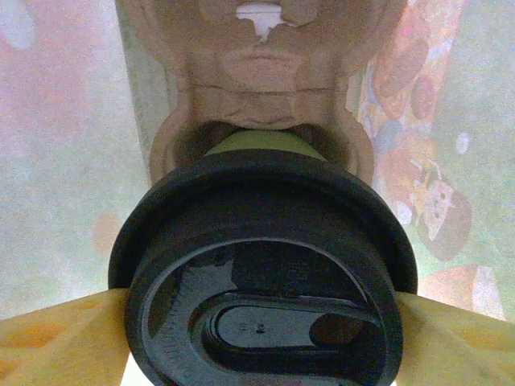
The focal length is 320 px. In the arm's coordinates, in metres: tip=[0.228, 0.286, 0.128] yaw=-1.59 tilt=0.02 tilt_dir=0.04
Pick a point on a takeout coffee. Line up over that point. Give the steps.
Takeout coffee: pixel (265, 281)
Where the gripper would land: (260, 306)
Error right in the picture ≈ 0.002 m
Error up in the picture ≈ 0.020 m
Picture right, in the arm's axes = (cos(yaw), sin(yaw)) = (cos(-1.59), sin(-1.59)) = (-0.019, -1.000)
Picture up, in the arm's axes = (-sin(yaw), cos(yaw)) = (1.000, -0.019)
Move = error right × picture right + error up × picture up = 0.002 × (-0.019, -1.000) + 0.020 × (1.000, -0.019) = (0.020, -0.002) m
Goal = tip + move = (0.228, 0.286) + (0.020, -0.002) = (0.248, 0.284) m
Distance to move = √(0.020² + (-0.002)²) = 0.02010 m
Lined up before moving (within 0.02 m)? 0.02010 ≥ 0.02, so no
